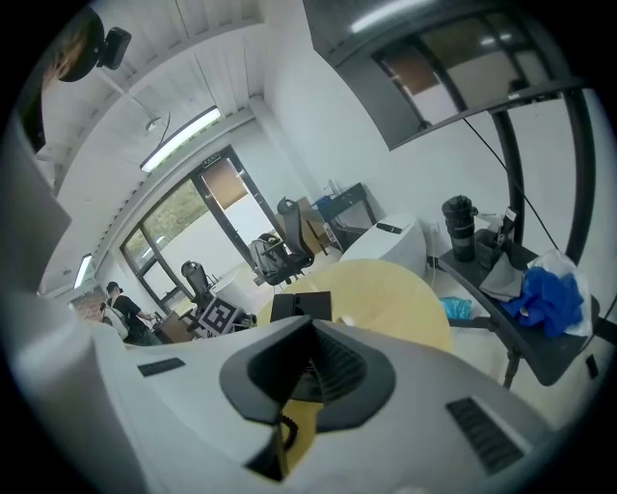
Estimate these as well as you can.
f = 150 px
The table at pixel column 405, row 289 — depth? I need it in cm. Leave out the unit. 27.1
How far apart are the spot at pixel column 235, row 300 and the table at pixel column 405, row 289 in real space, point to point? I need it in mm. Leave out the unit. 2243
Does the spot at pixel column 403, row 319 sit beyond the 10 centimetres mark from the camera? Yes
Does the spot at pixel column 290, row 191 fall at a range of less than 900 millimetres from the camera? No
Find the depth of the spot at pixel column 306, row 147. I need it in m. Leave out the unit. 1.573
